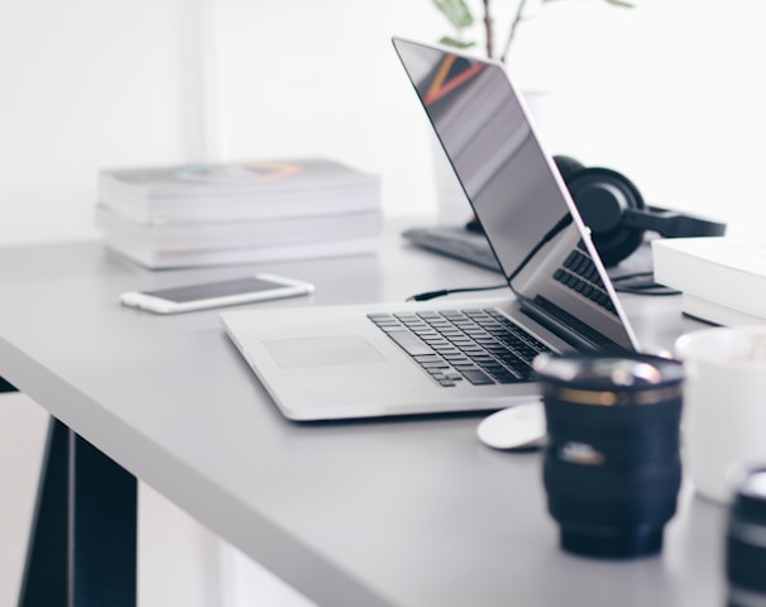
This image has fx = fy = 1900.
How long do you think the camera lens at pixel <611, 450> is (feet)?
0.3 ft
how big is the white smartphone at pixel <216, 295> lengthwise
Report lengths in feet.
0.5 ft
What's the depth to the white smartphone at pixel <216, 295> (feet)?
4.6 ft
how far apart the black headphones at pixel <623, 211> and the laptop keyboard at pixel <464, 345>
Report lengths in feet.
1.0 ft
